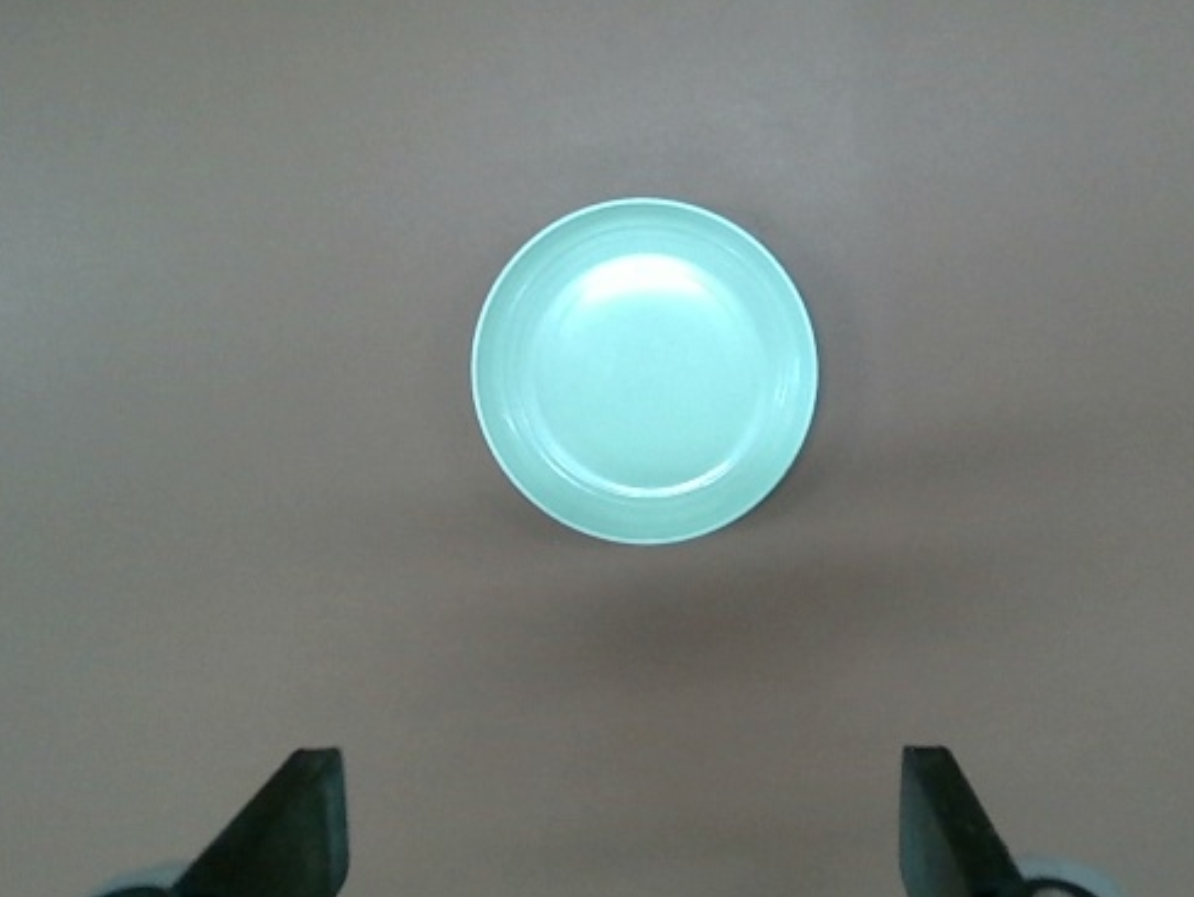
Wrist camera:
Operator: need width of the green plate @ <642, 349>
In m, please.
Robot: 0.194 meters
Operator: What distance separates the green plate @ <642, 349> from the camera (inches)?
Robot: 21.6 inches
